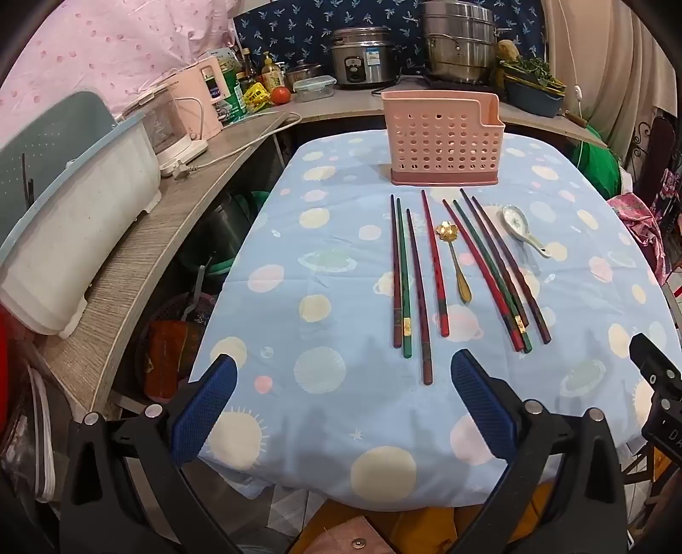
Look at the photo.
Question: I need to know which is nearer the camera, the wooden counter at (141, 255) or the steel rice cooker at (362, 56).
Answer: It's the wooden counter.

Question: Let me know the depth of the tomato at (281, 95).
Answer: Somewhere near 30.4 in.

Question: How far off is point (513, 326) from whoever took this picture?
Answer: I'd estimate 8.4 in.

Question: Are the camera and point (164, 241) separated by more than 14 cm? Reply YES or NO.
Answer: YES

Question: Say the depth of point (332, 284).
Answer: 11.5 in or so.

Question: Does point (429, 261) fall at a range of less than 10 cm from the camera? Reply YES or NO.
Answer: NO

